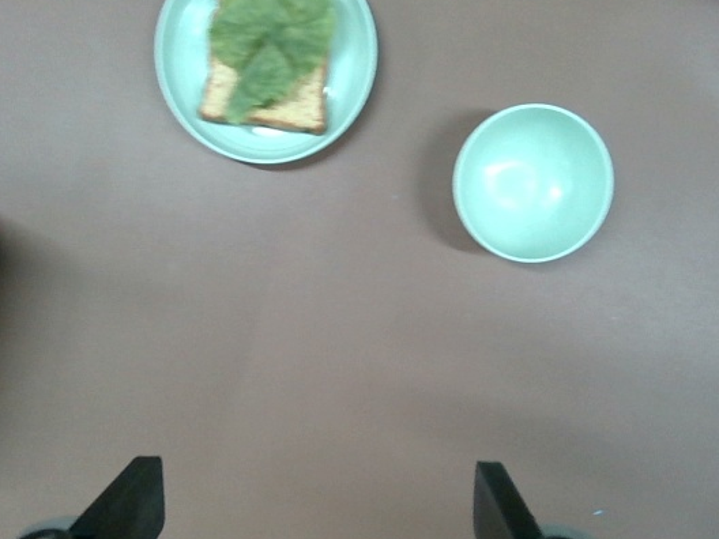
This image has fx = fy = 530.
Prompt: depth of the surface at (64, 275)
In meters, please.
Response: 0.521 m

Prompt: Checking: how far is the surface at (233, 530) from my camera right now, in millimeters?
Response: 535 mm

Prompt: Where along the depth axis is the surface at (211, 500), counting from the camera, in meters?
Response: 0.534 m

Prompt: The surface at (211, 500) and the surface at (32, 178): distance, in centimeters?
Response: 37.0 cm

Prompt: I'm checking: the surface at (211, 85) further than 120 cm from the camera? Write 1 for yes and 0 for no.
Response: 0

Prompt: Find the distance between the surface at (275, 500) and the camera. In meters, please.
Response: 0.533 m

